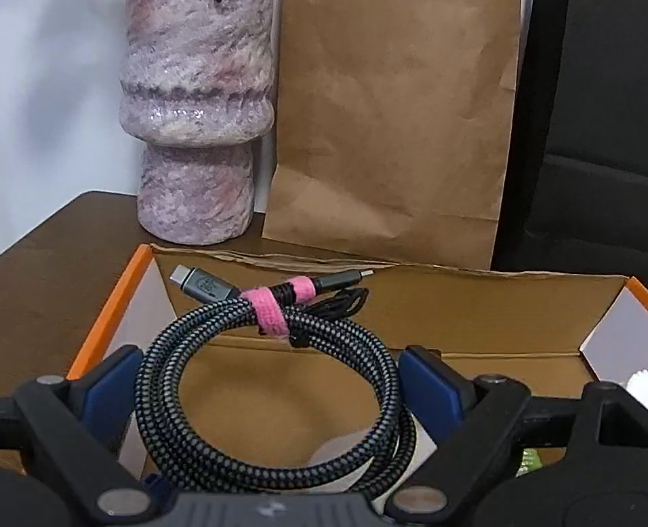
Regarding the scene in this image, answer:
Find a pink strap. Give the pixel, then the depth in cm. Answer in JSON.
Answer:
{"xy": [277, 313], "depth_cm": 17.5}

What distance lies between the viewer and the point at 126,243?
0.43 m

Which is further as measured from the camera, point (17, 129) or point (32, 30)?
point (17, 129)

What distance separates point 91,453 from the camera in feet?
0.23

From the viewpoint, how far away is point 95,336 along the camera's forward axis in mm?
210

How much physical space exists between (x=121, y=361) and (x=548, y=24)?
0.39 meters

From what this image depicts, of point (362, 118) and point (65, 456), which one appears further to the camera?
point (362, 118)

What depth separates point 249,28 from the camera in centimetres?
36.1

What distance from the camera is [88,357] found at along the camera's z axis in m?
0.20

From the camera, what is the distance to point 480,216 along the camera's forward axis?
0.43 m

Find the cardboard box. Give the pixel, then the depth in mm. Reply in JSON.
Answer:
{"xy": [494, 300], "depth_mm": 323}

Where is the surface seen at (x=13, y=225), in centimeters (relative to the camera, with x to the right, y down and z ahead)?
(-42.9, -4.8, 60.6)

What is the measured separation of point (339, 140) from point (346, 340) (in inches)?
11.62

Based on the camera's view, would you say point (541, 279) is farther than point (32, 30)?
No

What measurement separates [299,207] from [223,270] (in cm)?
16.9

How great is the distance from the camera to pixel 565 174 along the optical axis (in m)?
0.37

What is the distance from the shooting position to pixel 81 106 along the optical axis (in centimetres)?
51.3

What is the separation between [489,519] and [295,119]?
0.42 meters

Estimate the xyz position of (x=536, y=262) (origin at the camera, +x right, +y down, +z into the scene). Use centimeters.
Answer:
(18.1, 0.1, 40.4)
